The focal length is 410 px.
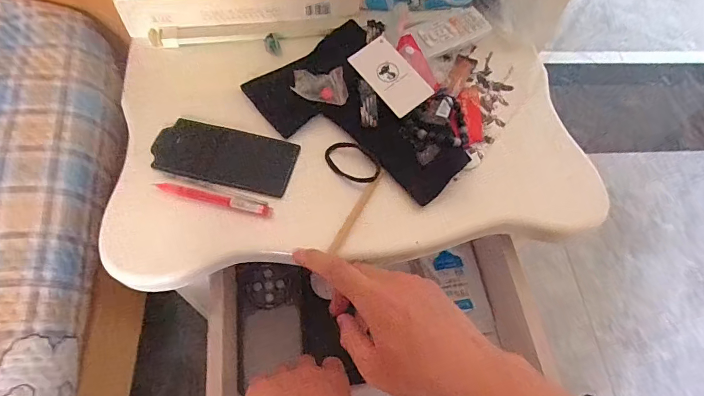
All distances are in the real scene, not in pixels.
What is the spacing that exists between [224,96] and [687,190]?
116.6cm

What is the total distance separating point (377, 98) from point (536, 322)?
0.957 ft

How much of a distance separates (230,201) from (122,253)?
10.6 cm

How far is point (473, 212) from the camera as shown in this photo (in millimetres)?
419

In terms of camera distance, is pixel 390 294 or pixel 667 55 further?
pixel 667 55

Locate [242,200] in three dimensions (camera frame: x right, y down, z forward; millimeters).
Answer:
(-107, 2, 406)

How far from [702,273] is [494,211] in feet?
2.836

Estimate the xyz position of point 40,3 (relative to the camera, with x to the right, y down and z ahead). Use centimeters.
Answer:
(-36.7, -23.0, 48.8)

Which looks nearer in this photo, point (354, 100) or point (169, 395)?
point (354, 100)

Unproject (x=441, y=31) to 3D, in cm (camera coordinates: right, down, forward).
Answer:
(11.1, -20.7, 51.6)

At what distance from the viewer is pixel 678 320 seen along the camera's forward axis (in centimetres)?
89.3

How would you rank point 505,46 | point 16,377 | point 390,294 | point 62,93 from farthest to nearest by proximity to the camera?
point 505,46, point 62,93, point 16,377, point 390,294

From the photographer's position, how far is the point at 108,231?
0.385 metres

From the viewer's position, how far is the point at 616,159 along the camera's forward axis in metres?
1.069

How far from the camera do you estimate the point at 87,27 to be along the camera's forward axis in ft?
1.635

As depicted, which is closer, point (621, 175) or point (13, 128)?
point (13, 128)

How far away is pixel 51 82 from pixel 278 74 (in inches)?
9.66

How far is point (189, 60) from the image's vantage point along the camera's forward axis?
0.486 metres

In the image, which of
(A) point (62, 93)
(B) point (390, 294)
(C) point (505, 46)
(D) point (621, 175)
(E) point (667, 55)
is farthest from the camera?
(E) point (667, 55)

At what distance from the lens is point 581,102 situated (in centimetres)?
121.8

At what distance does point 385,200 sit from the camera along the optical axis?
41.6cm

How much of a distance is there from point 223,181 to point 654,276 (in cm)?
99.6

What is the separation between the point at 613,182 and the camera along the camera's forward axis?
105.3 cm
